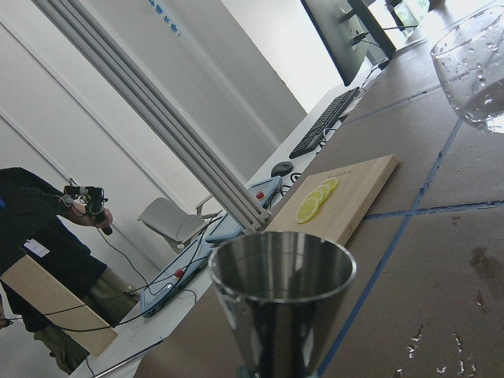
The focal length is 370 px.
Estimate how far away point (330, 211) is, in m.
0.64
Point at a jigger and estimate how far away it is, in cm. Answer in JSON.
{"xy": [282, 323], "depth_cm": 13.8}
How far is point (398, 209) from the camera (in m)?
0.54
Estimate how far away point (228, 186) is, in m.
0.79
